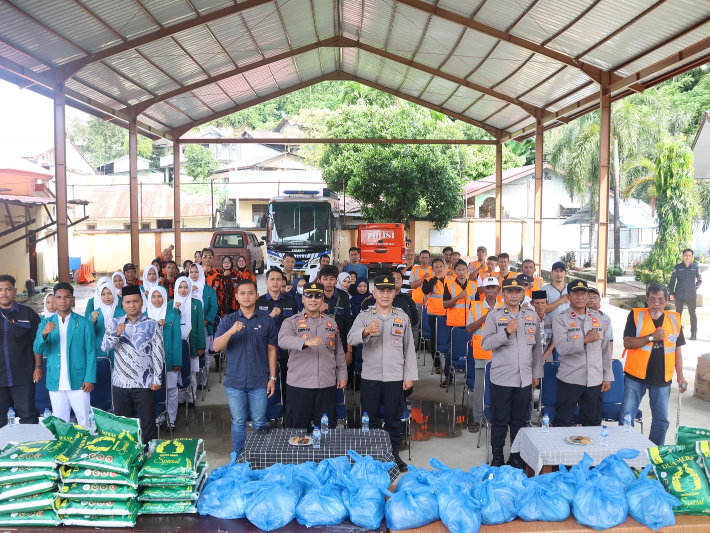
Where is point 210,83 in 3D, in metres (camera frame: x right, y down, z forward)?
(-4.24, -5.37, 16.67)

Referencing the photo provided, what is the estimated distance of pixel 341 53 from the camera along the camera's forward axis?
736 inches

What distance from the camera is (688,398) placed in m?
7.46

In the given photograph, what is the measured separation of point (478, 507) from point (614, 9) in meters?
10.5

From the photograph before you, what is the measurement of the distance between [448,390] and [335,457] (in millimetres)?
4761

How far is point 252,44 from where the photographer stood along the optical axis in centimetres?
1547

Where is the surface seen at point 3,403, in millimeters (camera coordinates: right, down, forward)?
(-3182, 1243, 5190)

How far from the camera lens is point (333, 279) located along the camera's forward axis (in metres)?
6.26

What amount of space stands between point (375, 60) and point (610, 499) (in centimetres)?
1754

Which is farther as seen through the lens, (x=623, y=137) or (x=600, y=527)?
(x=623, y=137)

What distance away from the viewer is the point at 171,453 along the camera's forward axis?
2.92 meters

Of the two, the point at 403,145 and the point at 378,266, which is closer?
the point at 378,266

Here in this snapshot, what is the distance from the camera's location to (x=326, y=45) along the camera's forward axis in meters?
16.8

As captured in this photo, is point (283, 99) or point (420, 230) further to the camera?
point (283, 99)

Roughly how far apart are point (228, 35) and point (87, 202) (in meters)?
6.43

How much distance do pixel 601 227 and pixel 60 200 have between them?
1201 centimetres

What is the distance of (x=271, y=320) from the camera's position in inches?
190

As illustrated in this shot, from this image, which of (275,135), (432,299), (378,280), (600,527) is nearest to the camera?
(600,527)

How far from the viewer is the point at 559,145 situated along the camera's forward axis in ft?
78.0

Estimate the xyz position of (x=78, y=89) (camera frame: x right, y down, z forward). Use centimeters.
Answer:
(-682, -437, 1408)

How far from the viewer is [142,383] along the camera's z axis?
4.84 m

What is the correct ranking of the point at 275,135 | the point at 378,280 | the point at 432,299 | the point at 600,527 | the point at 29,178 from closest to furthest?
the point at 600,527 → the point at 378,280 → the point at 432,299 → the point at 29,178 → the point at 275,135

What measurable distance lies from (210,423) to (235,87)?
14.4 m
